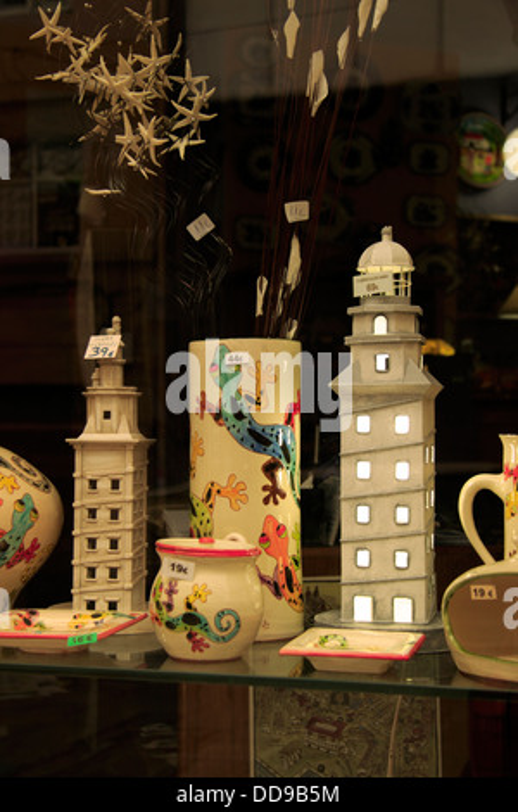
### closest to cam between pixel (408, 97) and the ceramic lighthouse model at (387, 451)?
The ceramic lighthouse model at (387, 451)

### How far does the camera sit from the jar lid at (209, 546) in feet?
4.4 feet

### Along the viewing direction, how far away is the square ceramic plate at (354, 648) in feet?
4.3 feet

### What distance is the jug handle from the camera at in feet?
4.5 feet

### Which object has the greater depth, pixel (263, 152) or the ceramic jar with lid at (206, 598)?
Pixel (263, 152)

